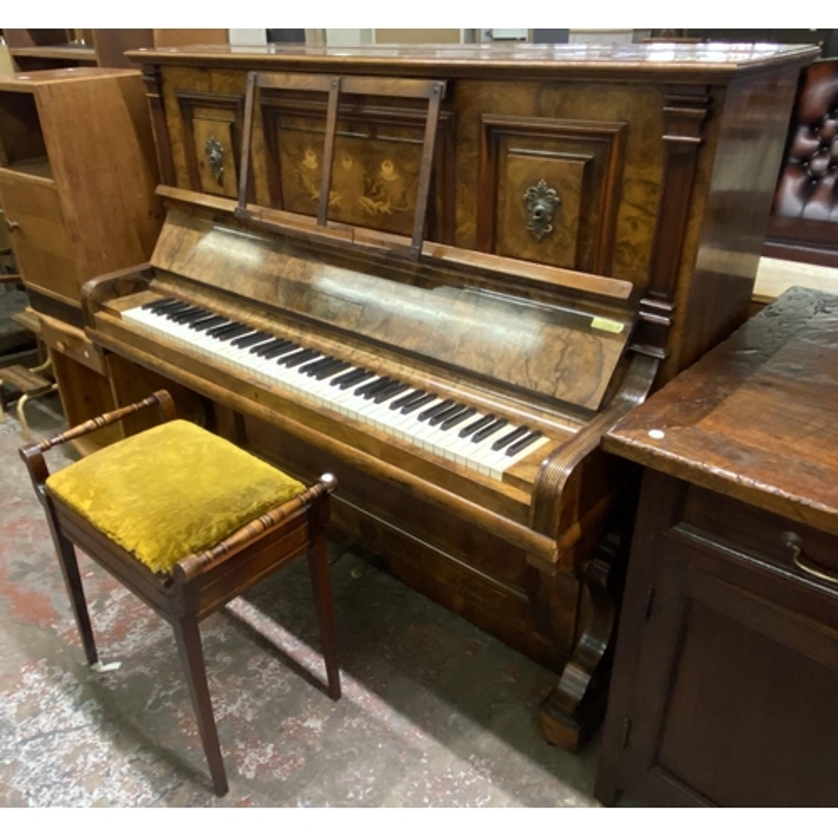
The z-distance from the camera to the walnut piano case at (x=458, y=292) is 2.4 m.
The z-distance from the camera to the piano stool at (x=181, y=535) is 2.2 m.
The z-distance from the camera to the piano lid at (x=406, y=310) is 2.4 m.
The z-distance from the camera to the upholstered stool cushion at (x=171, y=490) is 2.3 m.
The z-distance from the camera to the piano foot at (x=585, y=662) is 2.4 m.
